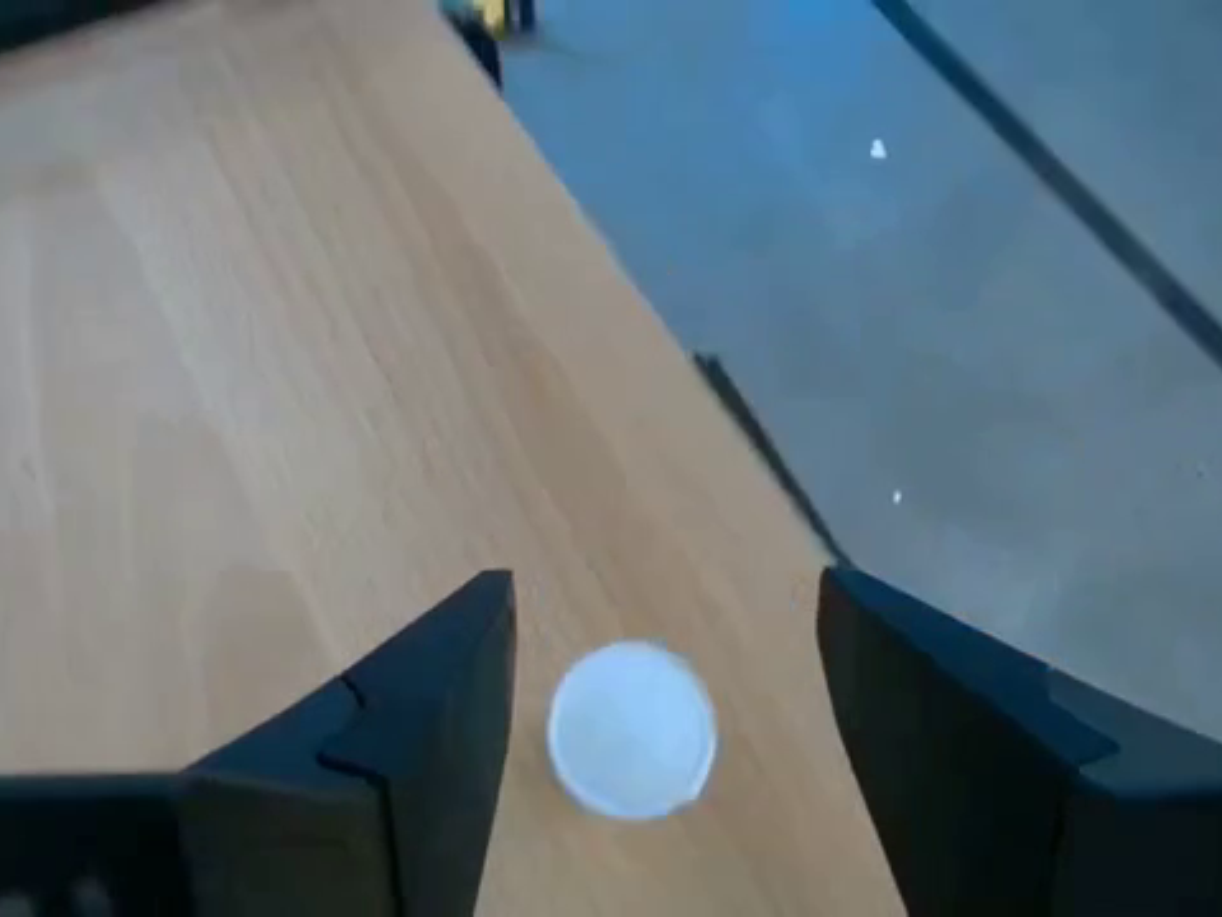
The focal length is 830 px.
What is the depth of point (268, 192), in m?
0.236
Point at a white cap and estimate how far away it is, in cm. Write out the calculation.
Position in the image: (632, 729)
Edges: (632, 640), (632, 818)
Span in pixels = 818 - 640 = 178 px
Physical span: about 2.7 cm
Depth = focal length * physical span / span in pixels = 830 * 2.7 / 178 = 12.6 cm
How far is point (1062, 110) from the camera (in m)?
1.682
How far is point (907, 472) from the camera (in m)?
1.336
